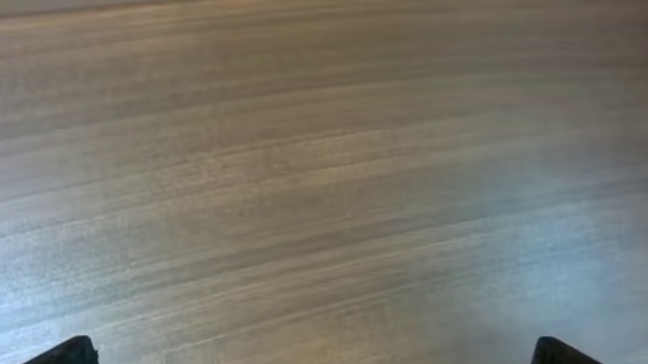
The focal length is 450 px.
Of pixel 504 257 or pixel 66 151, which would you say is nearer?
pixel 66 151

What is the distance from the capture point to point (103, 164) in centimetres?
34.2

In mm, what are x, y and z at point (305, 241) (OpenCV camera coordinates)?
(-15, 47, 354)

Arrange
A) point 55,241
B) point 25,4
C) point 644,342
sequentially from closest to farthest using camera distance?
point 55,241
point 25,4
point 644,342

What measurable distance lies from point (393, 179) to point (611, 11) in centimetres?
30.1

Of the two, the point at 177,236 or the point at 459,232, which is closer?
the point at 177,236

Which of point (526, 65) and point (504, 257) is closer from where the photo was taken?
point (504, 257)

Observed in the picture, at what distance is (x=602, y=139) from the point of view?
42.3 centimetres

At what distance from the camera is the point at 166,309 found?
1.066 feet

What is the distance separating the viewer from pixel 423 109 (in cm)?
39.8

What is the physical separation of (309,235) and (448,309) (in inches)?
5.06

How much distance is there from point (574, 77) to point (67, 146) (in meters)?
0.454

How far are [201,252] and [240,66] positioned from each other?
0.158 meters

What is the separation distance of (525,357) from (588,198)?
0.156 metres

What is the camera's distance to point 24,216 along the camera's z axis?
0.324 m

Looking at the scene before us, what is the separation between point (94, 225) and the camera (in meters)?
0.330

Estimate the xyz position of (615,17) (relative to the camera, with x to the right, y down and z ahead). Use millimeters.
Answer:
(296, -167, 460)

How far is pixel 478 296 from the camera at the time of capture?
1.204ft

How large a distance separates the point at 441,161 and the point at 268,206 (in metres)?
0.155

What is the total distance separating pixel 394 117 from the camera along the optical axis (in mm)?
392

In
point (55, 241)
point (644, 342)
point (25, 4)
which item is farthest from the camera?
point (644, 342)

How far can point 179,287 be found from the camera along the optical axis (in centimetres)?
33.0

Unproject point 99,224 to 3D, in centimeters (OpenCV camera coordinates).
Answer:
(-16.9, 3.2, 33.1)
